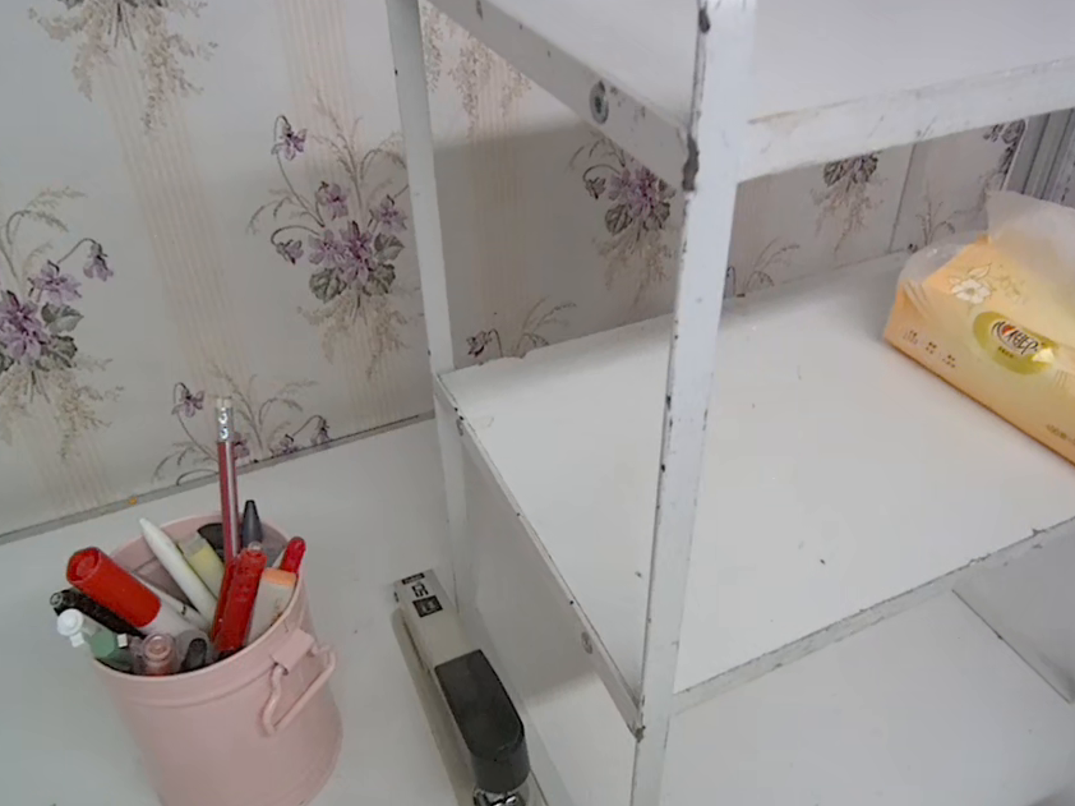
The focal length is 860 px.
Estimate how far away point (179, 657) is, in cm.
35.0
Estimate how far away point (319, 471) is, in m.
0.610
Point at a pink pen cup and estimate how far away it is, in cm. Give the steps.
Position in the image: (231, 731)
Endpoints: (144, 767), (328, 684)
Apparent size = √((328 − 144)² + (767 − 684)²) = 202 px
Real size ≈ 8.6 cm
Distance = focal length × real size ÷ apparent size = 860 × 8.6 ÷ 202 = 36.6 cm
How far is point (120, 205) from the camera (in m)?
0.512
